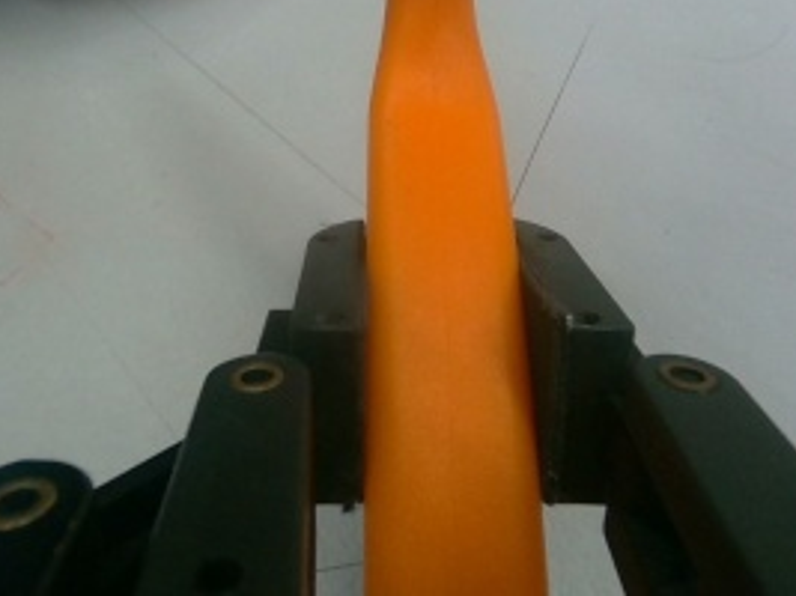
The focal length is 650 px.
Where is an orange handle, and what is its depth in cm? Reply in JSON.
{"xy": [451, 463], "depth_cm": 7.8}
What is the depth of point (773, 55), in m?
0.245
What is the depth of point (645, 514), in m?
0.068
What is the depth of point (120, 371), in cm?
19.5
